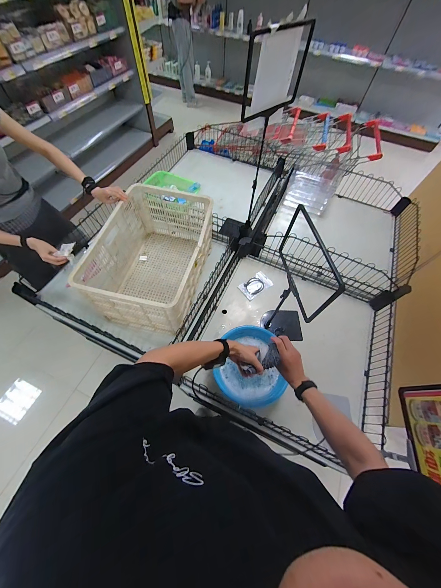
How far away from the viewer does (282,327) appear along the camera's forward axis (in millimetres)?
1060

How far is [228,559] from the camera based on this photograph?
0.908 feet

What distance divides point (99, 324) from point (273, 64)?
1203 millimetres

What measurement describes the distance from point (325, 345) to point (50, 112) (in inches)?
111.36

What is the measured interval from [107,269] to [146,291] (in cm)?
21.5

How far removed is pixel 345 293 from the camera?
46.38 inches

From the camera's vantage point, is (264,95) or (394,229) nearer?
(264,95)

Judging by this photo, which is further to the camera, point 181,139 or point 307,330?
point 181,139

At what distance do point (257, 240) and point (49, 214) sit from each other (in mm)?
1133

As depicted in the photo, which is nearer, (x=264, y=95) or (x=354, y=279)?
(x=264, y=95)

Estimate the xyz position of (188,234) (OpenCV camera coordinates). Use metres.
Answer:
(-0.191, -0.354, 1.303)

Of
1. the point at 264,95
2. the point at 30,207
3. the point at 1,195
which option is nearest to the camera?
the point at 264,95

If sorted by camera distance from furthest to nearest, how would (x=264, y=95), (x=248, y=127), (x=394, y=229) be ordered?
(x=248, y=127)
(x=394, y=229)
(x=264, y=95)

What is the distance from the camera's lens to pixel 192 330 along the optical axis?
3.375ft

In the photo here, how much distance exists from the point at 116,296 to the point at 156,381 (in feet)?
1.684

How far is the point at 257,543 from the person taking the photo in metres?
0.298

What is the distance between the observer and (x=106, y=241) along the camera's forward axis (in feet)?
3.077

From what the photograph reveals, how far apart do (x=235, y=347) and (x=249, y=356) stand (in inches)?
2.02

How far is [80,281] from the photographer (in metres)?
0.831

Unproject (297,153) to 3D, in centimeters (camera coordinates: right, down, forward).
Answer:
(58.7, -107.7, 166.9)

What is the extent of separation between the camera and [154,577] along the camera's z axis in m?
0.216

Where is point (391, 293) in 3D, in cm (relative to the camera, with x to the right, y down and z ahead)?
(84.3, -0.1, 107.5)

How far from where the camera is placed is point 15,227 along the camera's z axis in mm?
1012
